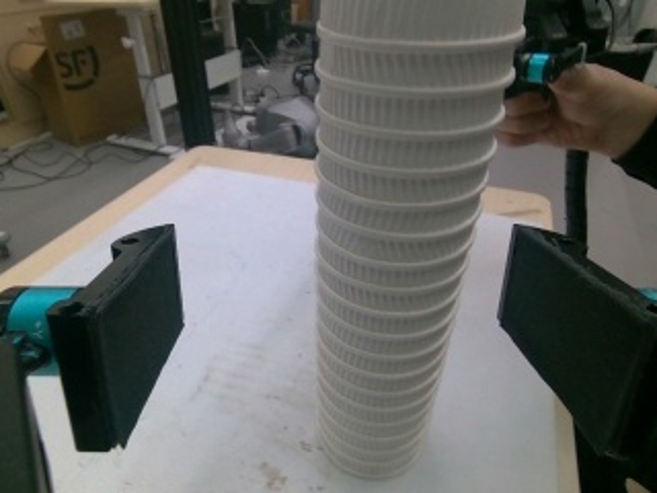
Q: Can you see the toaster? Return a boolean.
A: False
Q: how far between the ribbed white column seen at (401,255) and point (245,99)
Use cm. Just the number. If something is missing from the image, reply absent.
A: 289.5
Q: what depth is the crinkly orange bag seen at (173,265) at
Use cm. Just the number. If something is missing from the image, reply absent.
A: absent
